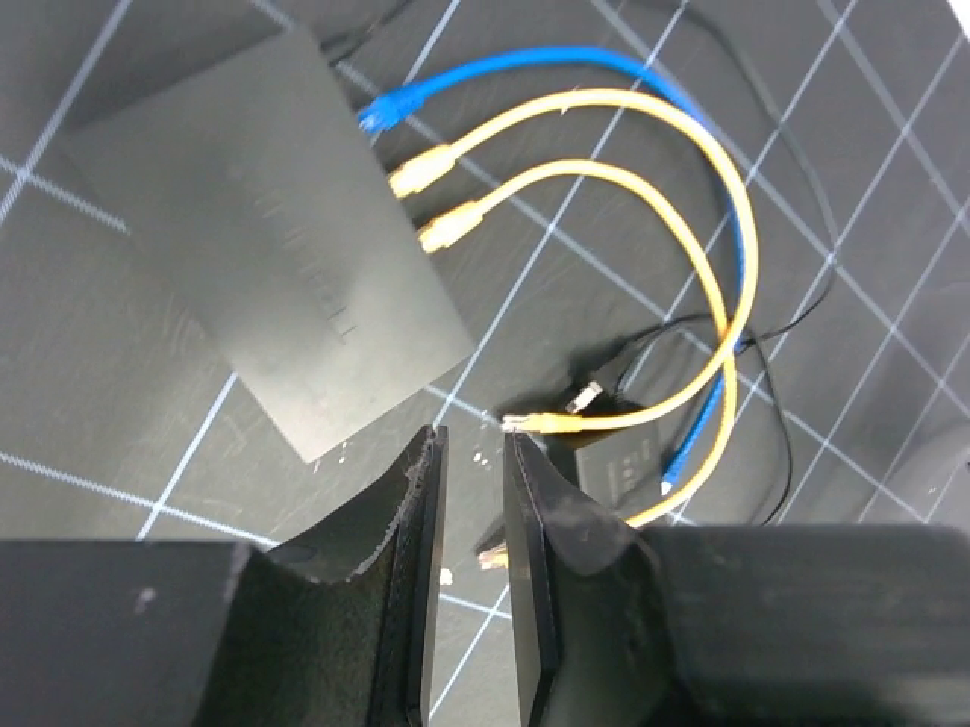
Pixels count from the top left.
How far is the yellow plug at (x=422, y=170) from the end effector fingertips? 164mm away.
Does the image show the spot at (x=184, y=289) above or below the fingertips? In the image, the spot at (x=184, y=289) is above the fingertips.
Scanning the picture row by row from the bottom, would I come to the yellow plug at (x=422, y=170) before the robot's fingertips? No.
